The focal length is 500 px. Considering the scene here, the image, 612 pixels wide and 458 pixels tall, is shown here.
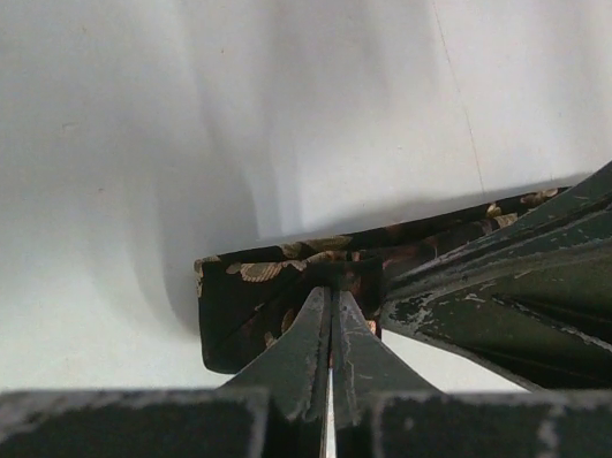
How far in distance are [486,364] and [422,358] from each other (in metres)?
0.094

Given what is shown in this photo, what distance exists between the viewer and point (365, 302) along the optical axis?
0.151m

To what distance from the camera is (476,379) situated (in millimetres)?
257

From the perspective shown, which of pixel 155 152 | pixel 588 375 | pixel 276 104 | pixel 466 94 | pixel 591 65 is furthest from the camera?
pixel 591 65

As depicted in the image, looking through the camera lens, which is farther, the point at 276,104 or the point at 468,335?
the point at 276,104

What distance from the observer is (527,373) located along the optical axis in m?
0.138

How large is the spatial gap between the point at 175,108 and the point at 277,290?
67 mm

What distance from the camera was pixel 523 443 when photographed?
31mm

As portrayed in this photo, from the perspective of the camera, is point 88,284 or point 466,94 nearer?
point 88,284

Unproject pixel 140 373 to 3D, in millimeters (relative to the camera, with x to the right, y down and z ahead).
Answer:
(-52, 45, 157)

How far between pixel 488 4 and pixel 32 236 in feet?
0.768

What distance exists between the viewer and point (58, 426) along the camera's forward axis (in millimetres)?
34

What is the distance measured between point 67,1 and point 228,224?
8.0 cm

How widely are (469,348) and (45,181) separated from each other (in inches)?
5.11

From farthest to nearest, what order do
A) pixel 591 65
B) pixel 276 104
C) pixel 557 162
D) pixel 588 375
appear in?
1. pixel 591 65
2. pixel 557 162
3. pixel 276 104
4. pixel 588 375

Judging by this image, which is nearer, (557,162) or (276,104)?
(276,104)

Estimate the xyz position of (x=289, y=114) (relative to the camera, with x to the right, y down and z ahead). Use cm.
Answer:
(-0.6, -4.2, 18.5)

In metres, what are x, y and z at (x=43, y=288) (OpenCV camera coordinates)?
(-0.073, 0.017, 0.142)

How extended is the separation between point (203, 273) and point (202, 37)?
0.253ft

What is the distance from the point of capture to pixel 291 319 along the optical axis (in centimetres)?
15.0

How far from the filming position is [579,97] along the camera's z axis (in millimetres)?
307

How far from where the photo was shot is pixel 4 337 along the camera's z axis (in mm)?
137

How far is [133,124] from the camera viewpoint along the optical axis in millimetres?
154
